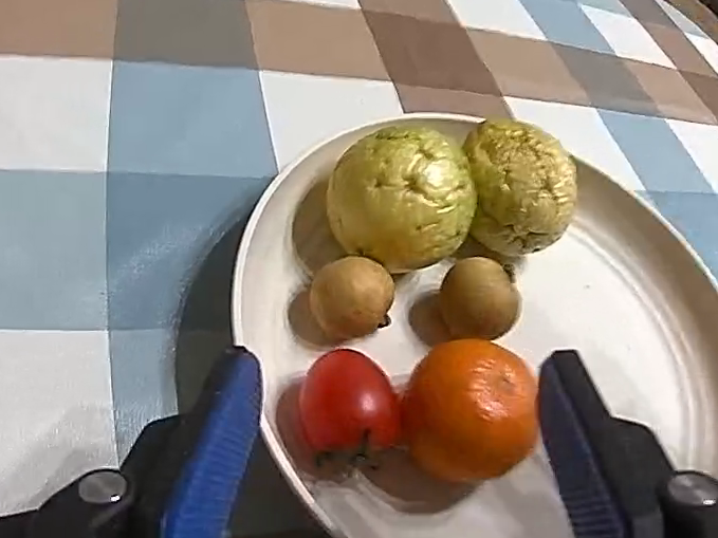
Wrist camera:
Would the orange at pixel (471, 401) be cut away before the middle if you cropped the photo bit by bit from its left side?
No.

Reading the image line by line, starting at the top like a page of text, which of the orange at pixel (471, 401) or the small brown fruit at pixel (477, 296) comes earlier?
The small brown fruit.

If a horizontal line swept down the image from its top edge, which would it touch first, the red tomato at pixel (348, 401) or the small brown fruit at pixel (477, 296)?
The small brown fruit.

If the robot turns its camera a little to the right, does the cream plate at pixel (618, 291) move toward the middle of the view?
Yes.

To pass between the small brown fruit at pixel (477, 296) and the red tomato at pixel (348, 401) without going around either, which side of the red tomato at pixel (348, 401) should the fingers skim past, right or left?
Right.

To push the red tomato at pixel (348, 401) toward the small brown fruit at pixel (477, 296), which side of the red tomato at pixel (348, 401) does my hand go on, right or left, from the camera's view?
Left.

